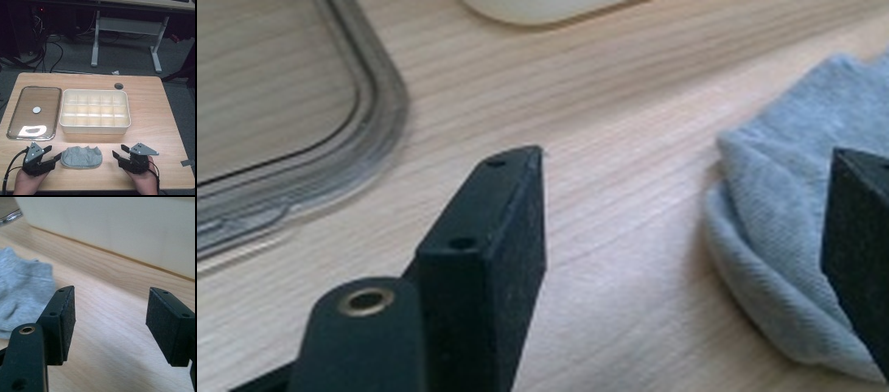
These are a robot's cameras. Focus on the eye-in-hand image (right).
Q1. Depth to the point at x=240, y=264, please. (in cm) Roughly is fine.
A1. 14cm

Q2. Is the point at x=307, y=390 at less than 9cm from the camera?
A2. yes

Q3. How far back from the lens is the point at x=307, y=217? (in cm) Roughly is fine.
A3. 15cm

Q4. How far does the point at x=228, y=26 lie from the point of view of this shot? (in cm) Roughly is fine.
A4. 18cm

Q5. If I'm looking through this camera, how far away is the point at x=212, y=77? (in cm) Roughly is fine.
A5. 17cm

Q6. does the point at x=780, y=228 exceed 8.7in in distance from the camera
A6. no

